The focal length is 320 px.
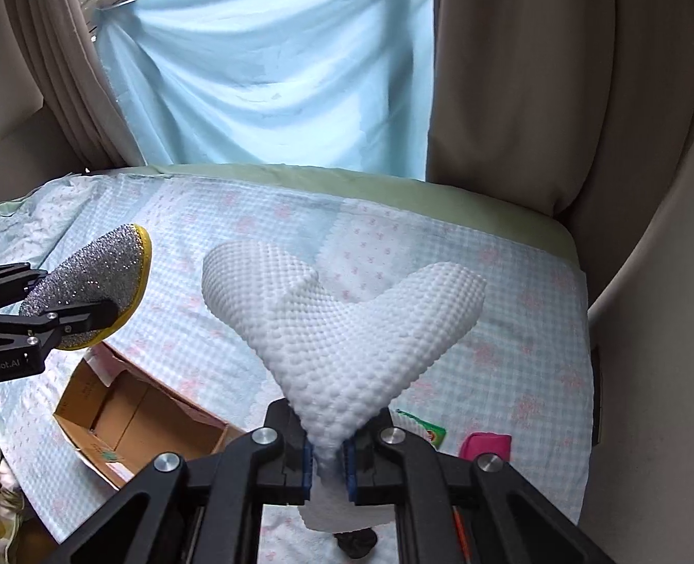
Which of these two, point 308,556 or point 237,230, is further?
point 237,230

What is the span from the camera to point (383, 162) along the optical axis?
0.959 metres

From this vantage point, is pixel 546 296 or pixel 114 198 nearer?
pixel 546 296

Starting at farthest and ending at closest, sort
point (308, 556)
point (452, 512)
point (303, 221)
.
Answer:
point (303, 221) → point (308, 556) → point (452, 512)

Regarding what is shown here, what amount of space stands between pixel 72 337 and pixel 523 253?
0.672 m

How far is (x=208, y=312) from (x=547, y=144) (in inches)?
29.08

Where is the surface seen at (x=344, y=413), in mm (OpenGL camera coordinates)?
(0, -36, -82)

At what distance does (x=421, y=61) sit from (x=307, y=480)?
88.5cm

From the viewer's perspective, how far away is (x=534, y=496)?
0.158ft

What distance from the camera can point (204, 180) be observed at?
79.1 cm

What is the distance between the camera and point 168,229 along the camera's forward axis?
700mm

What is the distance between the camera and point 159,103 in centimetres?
95.7

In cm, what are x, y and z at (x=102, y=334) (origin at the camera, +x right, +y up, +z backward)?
(-15.6, -3.2, -15.7)

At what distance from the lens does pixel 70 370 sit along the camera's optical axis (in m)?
0.474

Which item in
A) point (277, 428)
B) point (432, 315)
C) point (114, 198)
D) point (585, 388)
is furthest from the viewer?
point (114, 198)

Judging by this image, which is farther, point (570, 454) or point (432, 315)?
point (570, 454)

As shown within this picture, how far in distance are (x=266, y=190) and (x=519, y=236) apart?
0.584 metres

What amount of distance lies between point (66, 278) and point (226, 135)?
3.519 feet

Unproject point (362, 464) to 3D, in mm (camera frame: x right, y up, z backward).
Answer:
(5, -46, -70)

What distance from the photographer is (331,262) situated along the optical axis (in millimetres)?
584

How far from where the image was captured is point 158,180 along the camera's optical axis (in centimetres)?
84.5

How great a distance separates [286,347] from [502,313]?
19.15 inches

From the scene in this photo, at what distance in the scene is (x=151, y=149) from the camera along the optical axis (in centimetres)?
112.8
